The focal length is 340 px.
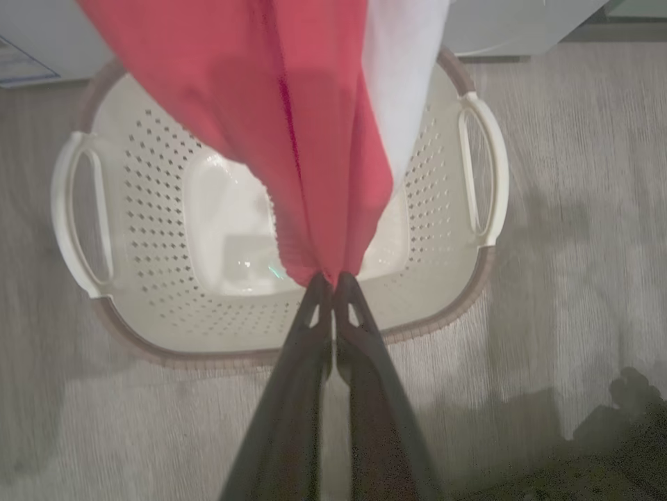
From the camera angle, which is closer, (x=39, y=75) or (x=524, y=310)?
(x=39, y=75)

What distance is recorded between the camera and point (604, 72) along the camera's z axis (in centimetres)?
49.2

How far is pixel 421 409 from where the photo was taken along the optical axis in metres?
0.44

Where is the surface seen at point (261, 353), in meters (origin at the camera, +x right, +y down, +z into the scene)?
(-0.054, 0.078, 0.257)

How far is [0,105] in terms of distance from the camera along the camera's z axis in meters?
0.39

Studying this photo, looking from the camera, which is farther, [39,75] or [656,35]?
[656,35]

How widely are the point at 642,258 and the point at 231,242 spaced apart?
0.60m

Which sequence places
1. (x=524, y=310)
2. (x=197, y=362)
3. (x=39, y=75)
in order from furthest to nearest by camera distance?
(x=524, y=310)
(x=39, y=75)
(x=197, y=362)

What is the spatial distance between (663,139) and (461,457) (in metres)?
0.58

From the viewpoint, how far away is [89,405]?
391 mm

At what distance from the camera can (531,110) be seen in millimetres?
473

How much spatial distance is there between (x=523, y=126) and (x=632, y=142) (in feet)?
0.63

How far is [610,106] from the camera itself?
0.49m

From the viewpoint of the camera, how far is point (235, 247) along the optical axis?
40.3cm

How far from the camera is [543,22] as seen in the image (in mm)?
373

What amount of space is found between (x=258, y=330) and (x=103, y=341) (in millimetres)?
228

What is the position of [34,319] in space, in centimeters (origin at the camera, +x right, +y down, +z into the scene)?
(-34.4, 7.9, 38.7)

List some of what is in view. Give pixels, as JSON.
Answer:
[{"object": "basket", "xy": [164, 209]}]
